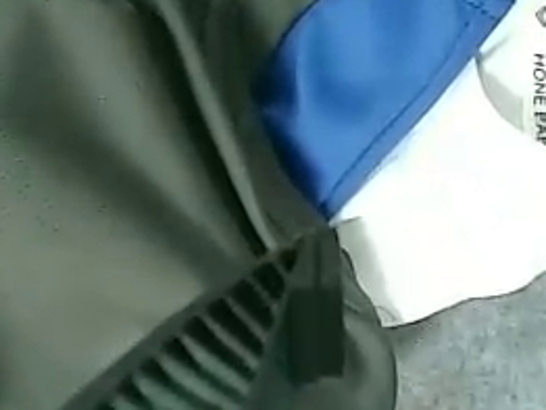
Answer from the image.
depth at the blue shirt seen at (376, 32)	0.240 m
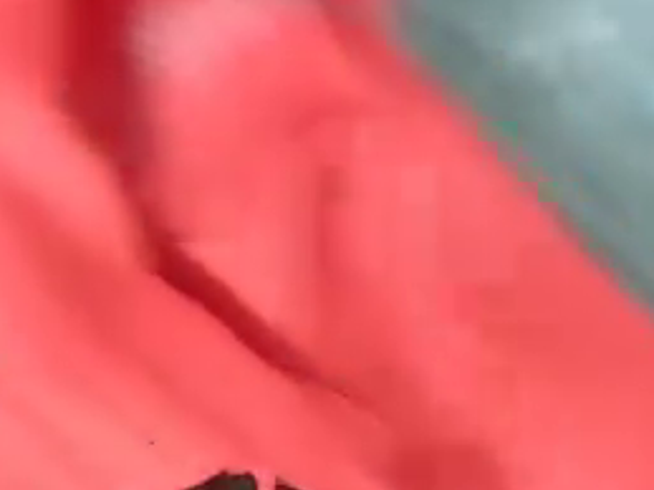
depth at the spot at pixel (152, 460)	0.189 m
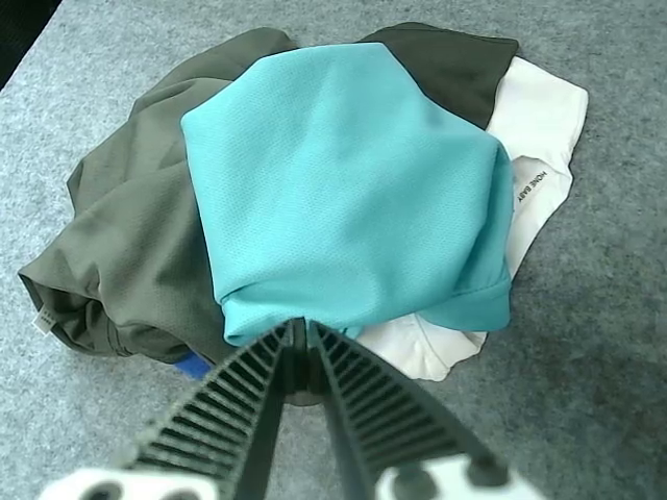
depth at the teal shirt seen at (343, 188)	0.208 m
